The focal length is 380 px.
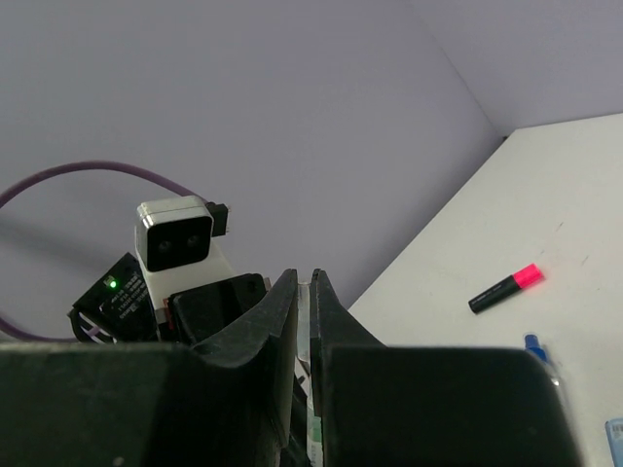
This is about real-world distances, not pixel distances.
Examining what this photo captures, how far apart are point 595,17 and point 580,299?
1.429ft

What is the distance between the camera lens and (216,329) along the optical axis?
0.23 m

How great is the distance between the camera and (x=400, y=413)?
0.03 meters

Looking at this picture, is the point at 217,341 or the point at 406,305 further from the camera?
the point at 406,305

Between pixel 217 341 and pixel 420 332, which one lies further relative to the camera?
pixel 420 332

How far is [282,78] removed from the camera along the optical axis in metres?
0.75

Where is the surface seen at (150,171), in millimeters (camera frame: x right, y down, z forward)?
(-308, -107, 689)

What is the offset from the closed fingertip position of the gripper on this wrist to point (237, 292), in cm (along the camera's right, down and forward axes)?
(-4.7, 2.0, 9.5)

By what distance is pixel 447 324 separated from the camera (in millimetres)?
570

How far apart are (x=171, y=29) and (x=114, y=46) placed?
0.335ft

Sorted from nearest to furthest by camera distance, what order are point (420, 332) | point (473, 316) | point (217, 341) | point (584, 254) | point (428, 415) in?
point (428, 415) → point (217, 341) → point (584, 254) → point (473, 316) → point (420, 332)

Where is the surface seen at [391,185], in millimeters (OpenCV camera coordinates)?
(159, -101, 847)

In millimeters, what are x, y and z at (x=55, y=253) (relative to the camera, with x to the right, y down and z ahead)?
(-453, 39, 648)

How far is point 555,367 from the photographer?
41.0 cm

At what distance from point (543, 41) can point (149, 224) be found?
0.74 meters

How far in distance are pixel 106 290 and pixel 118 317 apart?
2.2 cm

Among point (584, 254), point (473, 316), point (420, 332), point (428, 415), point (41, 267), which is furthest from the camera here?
point (41, 267)

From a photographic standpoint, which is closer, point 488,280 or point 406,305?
point 488,280

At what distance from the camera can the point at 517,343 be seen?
46.3 centimetres

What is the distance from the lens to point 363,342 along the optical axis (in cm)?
7.8

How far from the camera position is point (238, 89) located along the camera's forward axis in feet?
2.38

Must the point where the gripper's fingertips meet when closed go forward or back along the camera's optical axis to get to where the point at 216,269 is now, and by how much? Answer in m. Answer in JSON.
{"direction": "forward", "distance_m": 0.110}

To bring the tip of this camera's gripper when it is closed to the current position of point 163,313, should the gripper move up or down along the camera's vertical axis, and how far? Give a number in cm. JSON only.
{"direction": "down", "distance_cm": 3.3}

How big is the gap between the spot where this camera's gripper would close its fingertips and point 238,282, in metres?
0.11

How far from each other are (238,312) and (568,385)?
1.169ft

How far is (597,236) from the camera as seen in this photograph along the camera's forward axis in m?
0.50

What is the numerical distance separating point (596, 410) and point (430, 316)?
0.886ft
